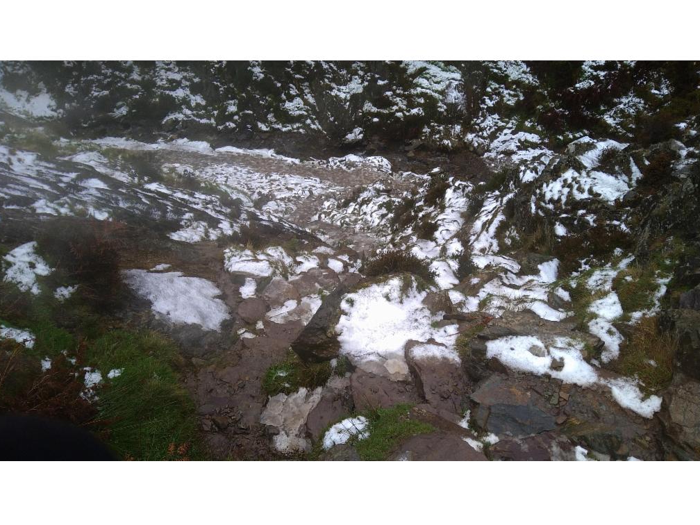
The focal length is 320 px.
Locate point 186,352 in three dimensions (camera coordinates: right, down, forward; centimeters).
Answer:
(-217, 119, 418)

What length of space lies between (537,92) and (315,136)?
921cm

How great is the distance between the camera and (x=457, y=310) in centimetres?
449

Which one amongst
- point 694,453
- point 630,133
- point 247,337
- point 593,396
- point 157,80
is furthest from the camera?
point 157,80

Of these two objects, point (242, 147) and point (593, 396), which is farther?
point (242, 147)

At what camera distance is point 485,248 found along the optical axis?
6469mm

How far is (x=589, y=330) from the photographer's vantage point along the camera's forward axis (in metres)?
3.53

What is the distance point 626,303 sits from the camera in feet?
12.1

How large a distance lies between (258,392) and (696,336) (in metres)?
4.33

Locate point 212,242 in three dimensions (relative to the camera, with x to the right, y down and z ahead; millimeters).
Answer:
(-3108, -466, 7136)

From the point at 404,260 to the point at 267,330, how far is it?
102 inches

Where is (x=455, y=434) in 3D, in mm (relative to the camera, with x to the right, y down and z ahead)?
(905, 1467, 2700)

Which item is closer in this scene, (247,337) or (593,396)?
(593,396)

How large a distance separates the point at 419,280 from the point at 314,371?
209 centimetres

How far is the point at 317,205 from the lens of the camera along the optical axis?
1142 centimetres

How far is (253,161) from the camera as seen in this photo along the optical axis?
1407 cm

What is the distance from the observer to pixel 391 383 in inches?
136

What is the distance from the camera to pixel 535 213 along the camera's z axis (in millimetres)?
6124

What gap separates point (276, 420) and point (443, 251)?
15.6 feet

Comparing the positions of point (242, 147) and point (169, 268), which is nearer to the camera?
point (169, 268)

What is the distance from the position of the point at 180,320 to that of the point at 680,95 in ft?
40.1

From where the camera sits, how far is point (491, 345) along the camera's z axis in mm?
3453

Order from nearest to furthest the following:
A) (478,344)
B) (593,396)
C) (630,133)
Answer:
(593,396) < (478,344) < (630,133)
